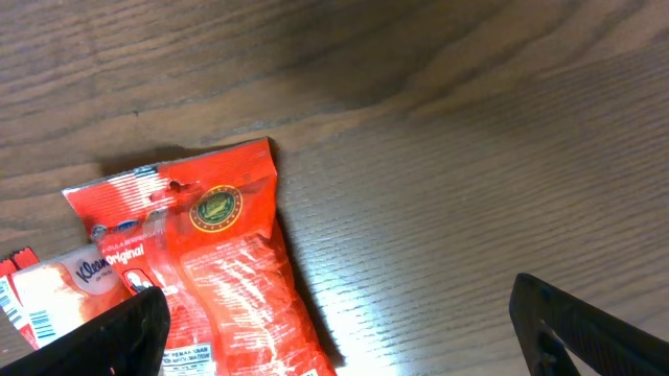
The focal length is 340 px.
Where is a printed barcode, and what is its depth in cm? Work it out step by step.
Location: (43, 327)
Endpoints: (37, 313), (46, 337)
Apparent size = √((46 - 37)² + (337 - 313)²) = 26 px
True size ≈ 1.3 cm
Distance = focal length × true size / apparent size = 340 × 1.3 / 26 = 17.0 cm
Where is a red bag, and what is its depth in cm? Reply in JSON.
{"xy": [178, 215], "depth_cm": 18.2}
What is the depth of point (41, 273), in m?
0.159
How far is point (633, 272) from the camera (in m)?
0.209
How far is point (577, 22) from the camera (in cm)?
19.4
